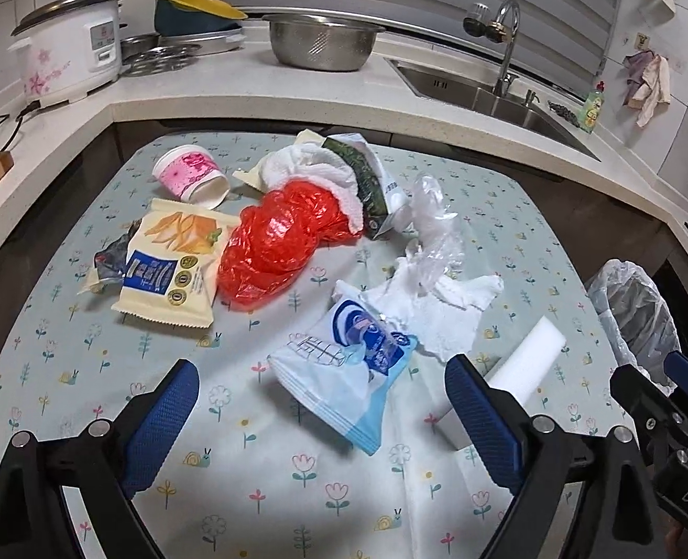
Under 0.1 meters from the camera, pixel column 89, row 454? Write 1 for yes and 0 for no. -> 1
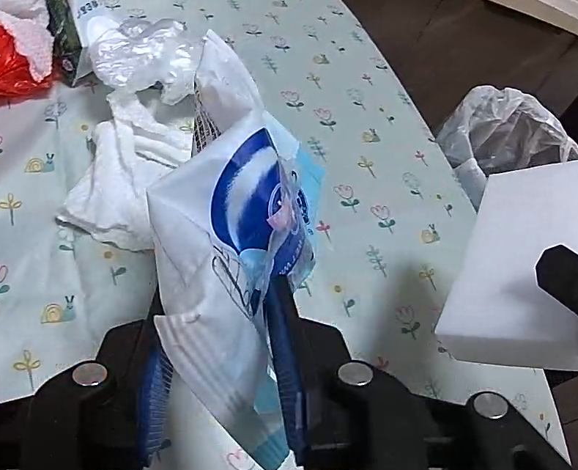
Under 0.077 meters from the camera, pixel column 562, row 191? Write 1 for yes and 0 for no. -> 0
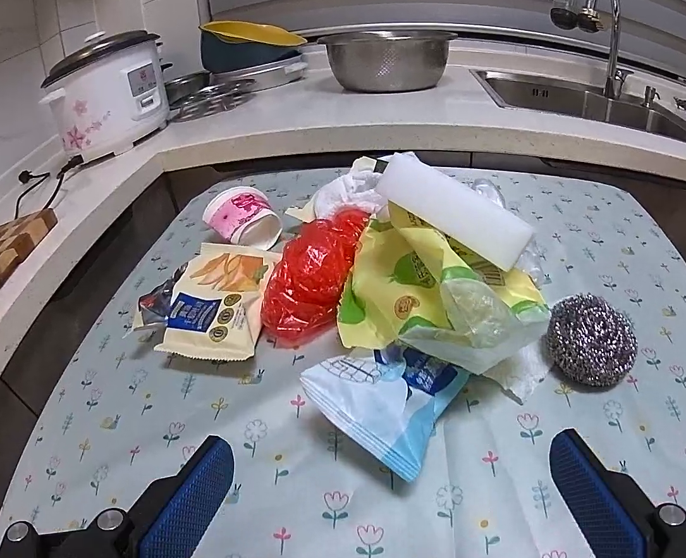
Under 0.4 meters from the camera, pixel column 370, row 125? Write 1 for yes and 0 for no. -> 0
